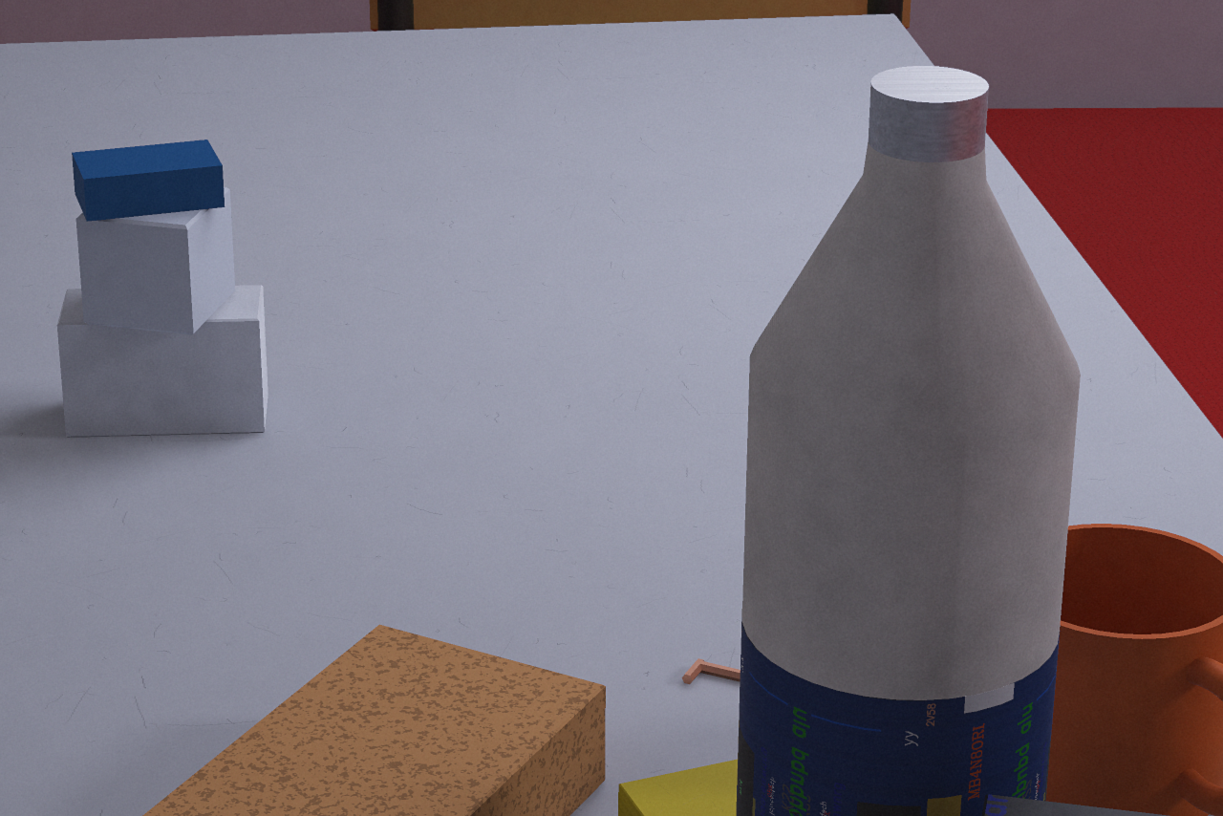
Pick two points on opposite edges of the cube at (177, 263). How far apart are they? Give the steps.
Real span ≈ 6.8 cm
Edges: (80, 270), (233, 259)
Span in pixels = √((233 − 80)² + (270 − 259)²) = 153 px
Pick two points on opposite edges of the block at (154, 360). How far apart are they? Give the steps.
Real span ≈ 8.9 cm
Edges: (60, 363), (265, 358)
Span in pixels = √((265 − 60)² + (363 − 358)²) = 205 px
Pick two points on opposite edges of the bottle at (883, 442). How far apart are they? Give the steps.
Real span ≈ 8.6 cm
Edges: (747, 438), (1074, 448)
Span in pixels = √((1074 − 747)² + (448 − 438)²) = 327 px
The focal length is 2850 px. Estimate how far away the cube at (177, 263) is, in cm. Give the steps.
Distance from the camera = focal length × real span / span in pixels = 2850 × 6.8 / 153 = 126.7 cm
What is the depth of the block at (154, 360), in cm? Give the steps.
Distance from the camera = focal length × real span / span in pixels = 2850 × 8.9 / 205 = 123.7 cm
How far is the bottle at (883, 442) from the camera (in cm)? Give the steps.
Distance from the camera = focal length × real span / span in pixels = 2850 × 8.6 / 327 = 75.0 cm
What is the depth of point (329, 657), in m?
1.085
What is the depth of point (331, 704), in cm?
97.6
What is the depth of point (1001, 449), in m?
0.729
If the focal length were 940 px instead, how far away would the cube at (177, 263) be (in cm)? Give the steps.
Distance from the camera = focal length × real span / span in pixels = 940 × 6.8 / 153 = 41.8 cm
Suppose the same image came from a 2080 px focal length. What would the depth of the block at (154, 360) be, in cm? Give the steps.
Distance from the camera = focal length × real span / span in pixels = 2080 × 8.9 / 205 = 90.3 cm
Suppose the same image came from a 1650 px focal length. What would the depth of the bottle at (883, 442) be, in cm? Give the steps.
Distance from the camera = focal length × real span / span in pixels = 1650 × 8.6 / 327 = 43.4 cm
